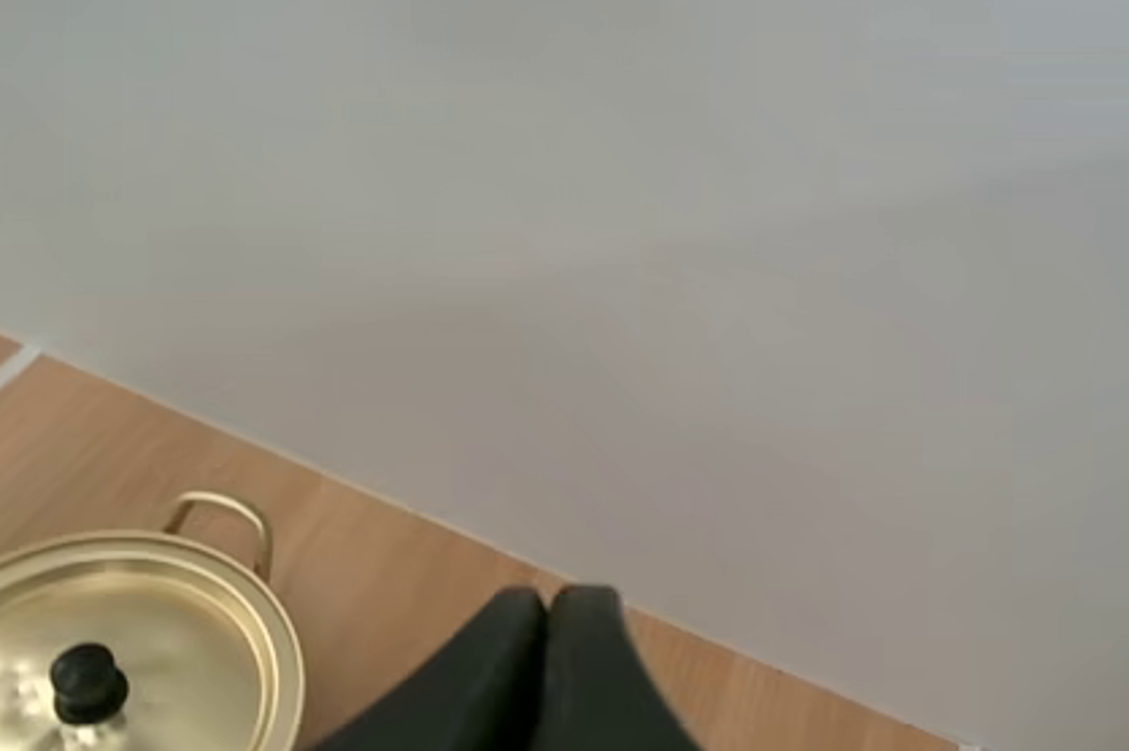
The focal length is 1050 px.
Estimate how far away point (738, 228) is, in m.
0.43
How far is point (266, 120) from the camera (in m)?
0.48
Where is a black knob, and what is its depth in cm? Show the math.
Pixel: (87, 684)
Endpoints: (82, 643), (95, 723)
Size in the image = sqrt((95 - 82)^2 + (723 - 643)^2) = 81 px
Physical size ≈ 3.4 cm
Depth = focal length * physical size / size in the image = 1050 * 3.4 / 81 = 44.1 cm
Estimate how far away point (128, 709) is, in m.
0.43
